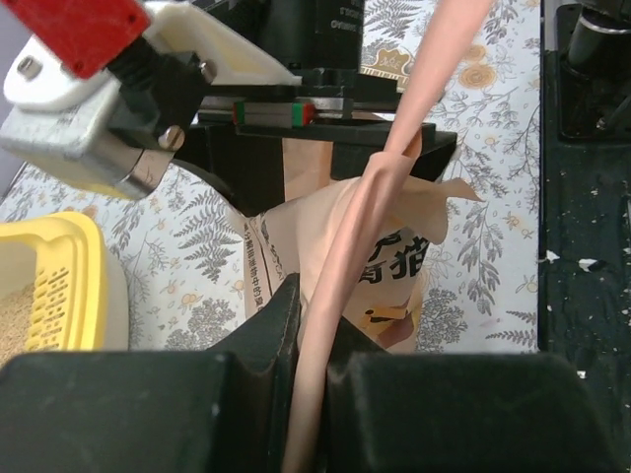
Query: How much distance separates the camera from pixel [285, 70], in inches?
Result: I'd say 5 in.
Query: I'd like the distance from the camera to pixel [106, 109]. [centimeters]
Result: 9 cm, roughly.
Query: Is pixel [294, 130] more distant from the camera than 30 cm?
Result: no
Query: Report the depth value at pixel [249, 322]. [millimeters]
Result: Estimated at 97 mm.
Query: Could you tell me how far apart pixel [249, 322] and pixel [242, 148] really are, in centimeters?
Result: Looks like 13 cm.
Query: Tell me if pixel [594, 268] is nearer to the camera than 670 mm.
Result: yes
